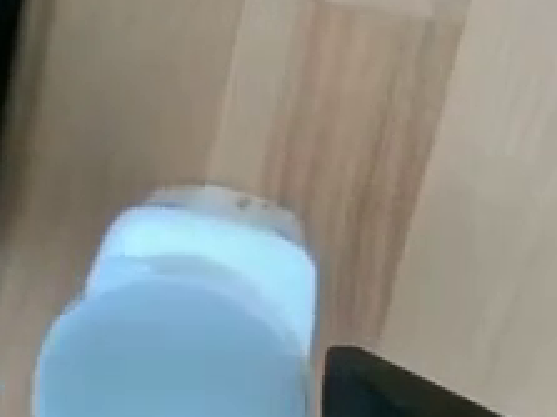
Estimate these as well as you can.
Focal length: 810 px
Q: depth of the upright white-capped melatonin bottle at [178, 395]
(A) 4.4 inches
(B) 1.5 inches
(C) 2.6 inches
A: (A) 4.4 inches
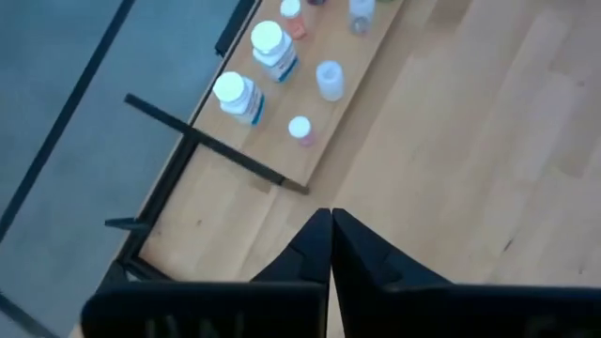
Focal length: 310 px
Q: depth of the shelf at [281, 154]
(A) 17.1 inches
(B) 25.3 inches
A: (A) 17.1 inches
